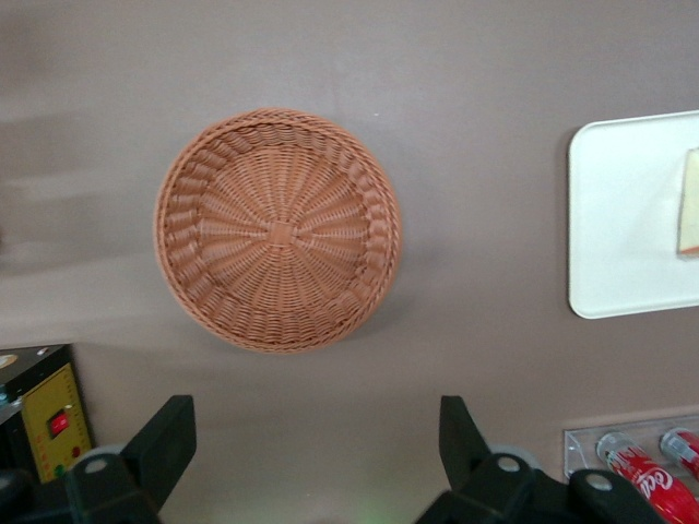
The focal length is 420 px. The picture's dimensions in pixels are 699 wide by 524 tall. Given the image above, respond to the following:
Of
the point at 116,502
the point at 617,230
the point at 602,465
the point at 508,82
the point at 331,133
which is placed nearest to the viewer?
the point at 116,502

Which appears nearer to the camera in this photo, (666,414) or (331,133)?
(331,133)

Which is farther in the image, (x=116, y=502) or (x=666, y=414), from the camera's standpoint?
(x=666, y=414)

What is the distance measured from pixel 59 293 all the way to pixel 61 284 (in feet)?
0.042

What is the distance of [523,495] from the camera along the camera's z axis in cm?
9.4

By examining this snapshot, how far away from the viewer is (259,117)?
47.7 cm

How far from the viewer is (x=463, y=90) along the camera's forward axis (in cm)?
52.8

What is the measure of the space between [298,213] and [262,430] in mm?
324

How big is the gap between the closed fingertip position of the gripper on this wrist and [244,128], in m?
0.404

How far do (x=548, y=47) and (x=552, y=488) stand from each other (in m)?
0.566

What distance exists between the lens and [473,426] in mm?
124

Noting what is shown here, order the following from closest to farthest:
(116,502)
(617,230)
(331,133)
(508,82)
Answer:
1. (116,502)
2. (331,133)
3. (508,82)
4. (617,230)

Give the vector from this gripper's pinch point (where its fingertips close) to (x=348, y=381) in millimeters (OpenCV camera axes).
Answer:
(7, 111, 444)

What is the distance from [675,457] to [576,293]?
0.288 m

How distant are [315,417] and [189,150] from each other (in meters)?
0.401

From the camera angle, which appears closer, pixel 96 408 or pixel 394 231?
pixel 394 231

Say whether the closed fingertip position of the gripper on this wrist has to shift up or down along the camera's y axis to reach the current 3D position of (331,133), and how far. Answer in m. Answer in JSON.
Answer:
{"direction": "up", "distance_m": 0.205}

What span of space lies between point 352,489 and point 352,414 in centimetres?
12.9

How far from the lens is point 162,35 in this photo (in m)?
0.501

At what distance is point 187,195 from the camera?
0.519 metres

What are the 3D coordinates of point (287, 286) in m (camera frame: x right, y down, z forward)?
(-0.086, 0.025, 0.563)

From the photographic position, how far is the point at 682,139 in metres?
0.550

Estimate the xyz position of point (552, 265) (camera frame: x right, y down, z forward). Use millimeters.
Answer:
(275, -3, 583)

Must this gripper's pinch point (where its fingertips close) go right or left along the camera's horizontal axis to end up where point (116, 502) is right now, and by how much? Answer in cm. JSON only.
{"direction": "left", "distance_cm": 3.7}

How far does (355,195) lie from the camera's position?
1.776 ft

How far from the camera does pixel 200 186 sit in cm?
52.6

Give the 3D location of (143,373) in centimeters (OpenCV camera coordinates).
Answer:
(-29.4, 14.9, 59.3)
